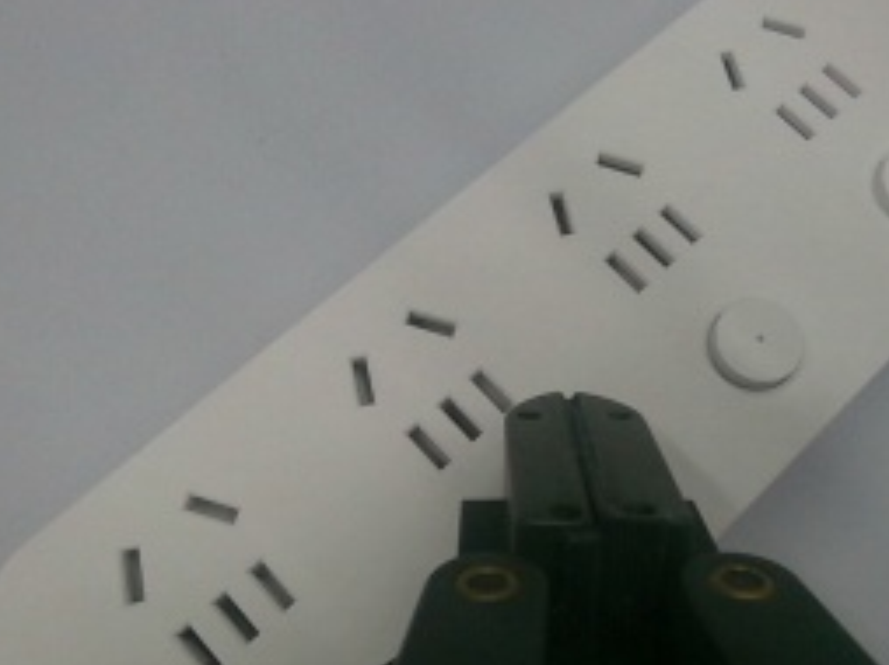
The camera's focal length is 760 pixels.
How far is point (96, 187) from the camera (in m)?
0.15
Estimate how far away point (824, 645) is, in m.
0.06
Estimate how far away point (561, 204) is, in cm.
12.3
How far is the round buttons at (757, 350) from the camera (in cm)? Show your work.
Physical size ≈ 1.4 cm
Edge pixels: (733, 302), (775, 387)
Size in pixels = √((775 - 733)² + (387 - 302)²) = 95 px
Depth = focal length · physical size / size in pixels = 760 · 1.4 / 95 = 11.2 cm
